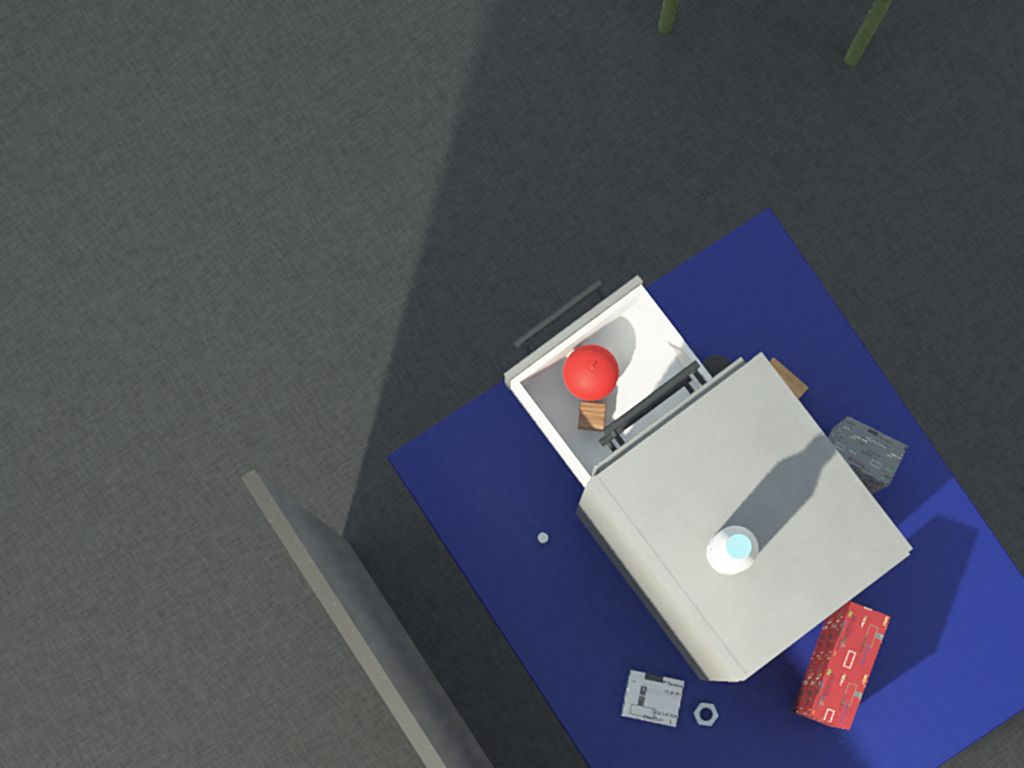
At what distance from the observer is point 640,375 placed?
3.132 meters

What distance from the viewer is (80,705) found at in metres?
4.134

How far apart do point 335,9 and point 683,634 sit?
1.855 meters

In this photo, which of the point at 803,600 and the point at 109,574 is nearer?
the point at 803,600

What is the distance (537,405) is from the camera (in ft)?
10.256

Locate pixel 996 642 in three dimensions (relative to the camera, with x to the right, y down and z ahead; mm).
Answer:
(730, 390, 3227)

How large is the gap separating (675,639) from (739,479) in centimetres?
49.3

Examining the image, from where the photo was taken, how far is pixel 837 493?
271.3 cm

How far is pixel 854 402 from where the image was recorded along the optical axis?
3.276 m

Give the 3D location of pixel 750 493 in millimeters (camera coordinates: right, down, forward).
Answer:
(302, 139, 2713)

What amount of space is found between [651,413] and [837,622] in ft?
1.323

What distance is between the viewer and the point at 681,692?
3.190 meters

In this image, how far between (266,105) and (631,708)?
5.445ft

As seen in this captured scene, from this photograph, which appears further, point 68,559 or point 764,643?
point 68,559

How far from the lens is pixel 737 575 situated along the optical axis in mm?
2700

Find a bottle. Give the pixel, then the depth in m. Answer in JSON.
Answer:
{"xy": [732, 550], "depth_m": 2.582}

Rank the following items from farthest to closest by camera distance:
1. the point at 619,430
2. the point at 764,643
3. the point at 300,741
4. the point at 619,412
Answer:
the point at 300,741 > the point at 619,412 > the point at 619,430 > the point at 764,643

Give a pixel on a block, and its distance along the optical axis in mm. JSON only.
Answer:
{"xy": [591, 416], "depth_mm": 3086}

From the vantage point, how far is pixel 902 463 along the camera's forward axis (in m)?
3.264
